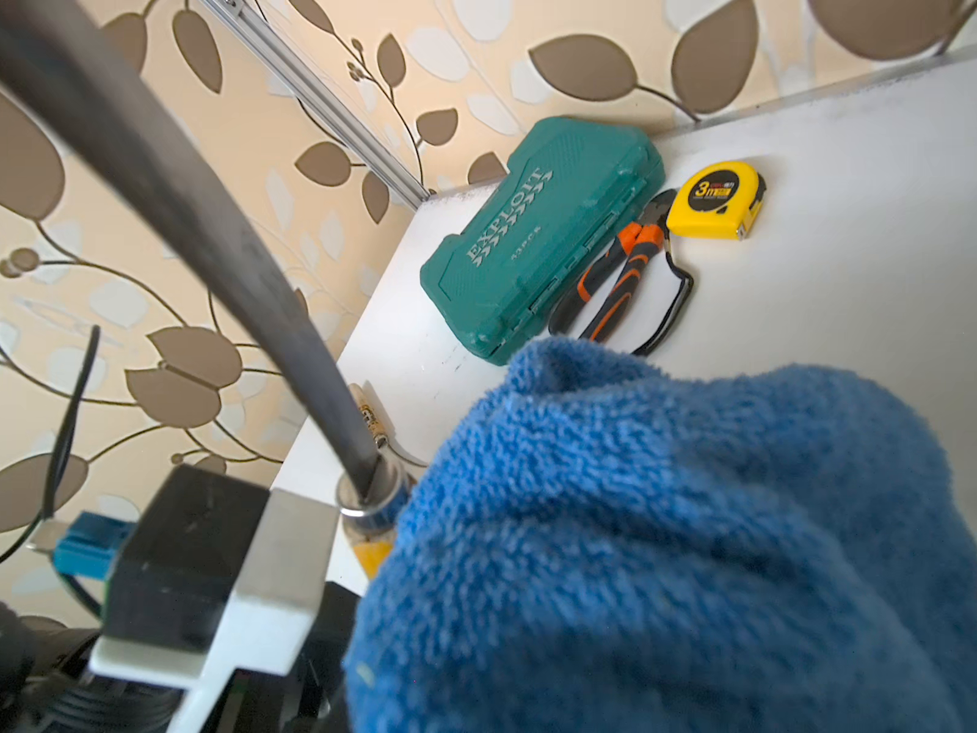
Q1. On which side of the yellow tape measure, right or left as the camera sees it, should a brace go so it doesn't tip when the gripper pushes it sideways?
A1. right

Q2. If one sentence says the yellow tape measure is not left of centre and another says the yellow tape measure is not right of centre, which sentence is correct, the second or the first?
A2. the first

